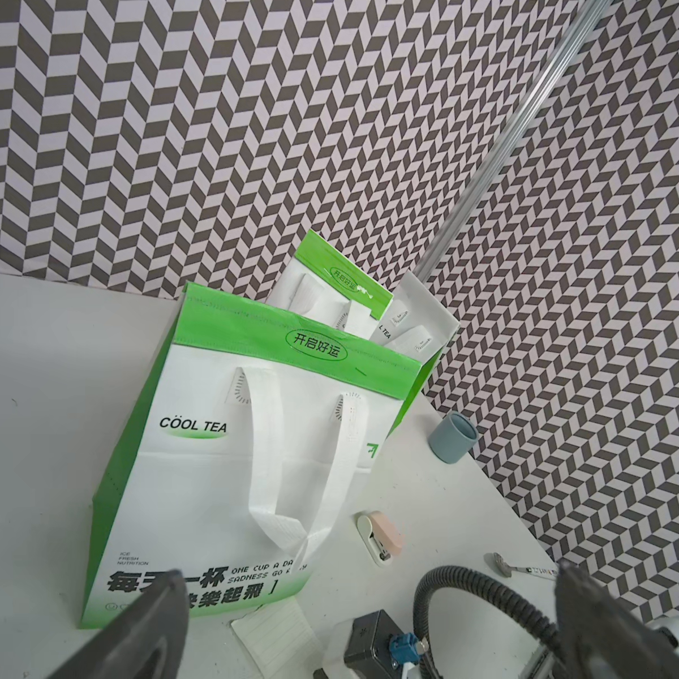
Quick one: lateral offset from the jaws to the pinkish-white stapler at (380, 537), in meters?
0.034 right
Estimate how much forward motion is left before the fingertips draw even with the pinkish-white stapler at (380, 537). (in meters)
0.286
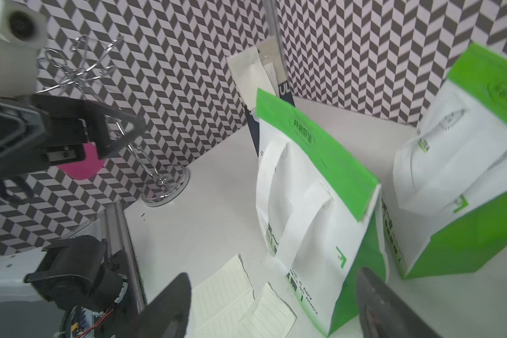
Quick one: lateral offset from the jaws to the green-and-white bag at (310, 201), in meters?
0.041 right
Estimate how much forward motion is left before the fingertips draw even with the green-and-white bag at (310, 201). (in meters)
0.090
